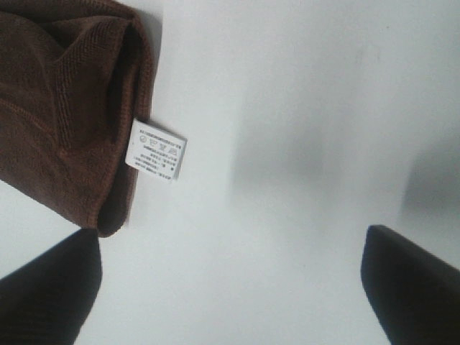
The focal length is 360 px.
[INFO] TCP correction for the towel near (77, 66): Left: 0.067 meters; up: 0.054 meters
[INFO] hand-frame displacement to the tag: Left: 0.037 meters; up: 0.010 meters; forward: 0.076 meters
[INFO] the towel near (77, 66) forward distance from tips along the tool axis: 0.066 meters
